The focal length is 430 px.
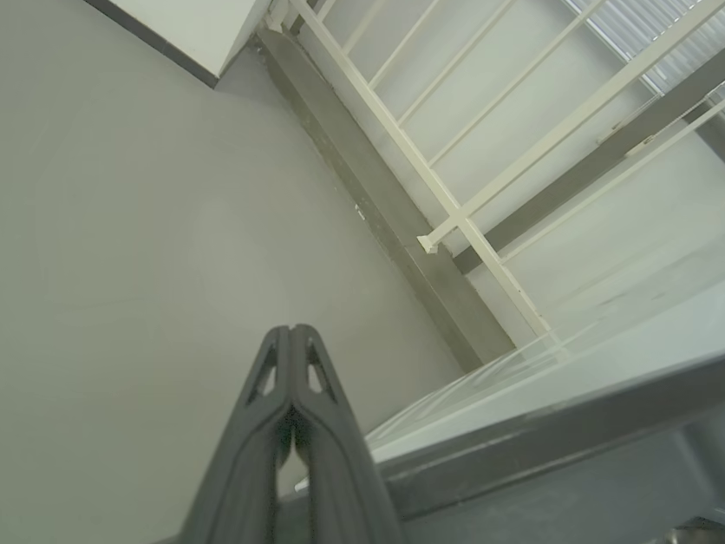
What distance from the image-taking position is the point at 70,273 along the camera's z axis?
2.283 feet

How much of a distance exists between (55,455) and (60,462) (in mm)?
12

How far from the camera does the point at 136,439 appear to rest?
2.058 feet

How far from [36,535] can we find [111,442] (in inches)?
5.97

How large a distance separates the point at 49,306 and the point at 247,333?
39.9 cm

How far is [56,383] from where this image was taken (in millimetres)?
584

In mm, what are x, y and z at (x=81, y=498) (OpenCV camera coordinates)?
(-392, 320, 528)

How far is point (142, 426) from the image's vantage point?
646 mm

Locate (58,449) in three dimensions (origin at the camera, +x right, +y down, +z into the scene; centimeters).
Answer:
(-43.3, 25.5, 53.8)

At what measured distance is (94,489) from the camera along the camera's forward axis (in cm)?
54.5

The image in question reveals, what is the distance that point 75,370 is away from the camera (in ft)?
2.019

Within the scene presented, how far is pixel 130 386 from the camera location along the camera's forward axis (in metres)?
0.666

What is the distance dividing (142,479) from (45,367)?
23.1cm

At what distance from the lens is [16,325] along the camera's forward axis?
585mm

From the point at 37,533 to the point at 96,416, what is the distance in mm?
172

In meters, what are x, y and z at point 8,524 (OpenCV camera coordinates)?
(-0.444, 0.319, 0.452)

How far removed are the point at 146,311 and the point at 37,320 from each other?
0.623ft

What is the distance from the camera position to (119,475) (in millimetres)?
579
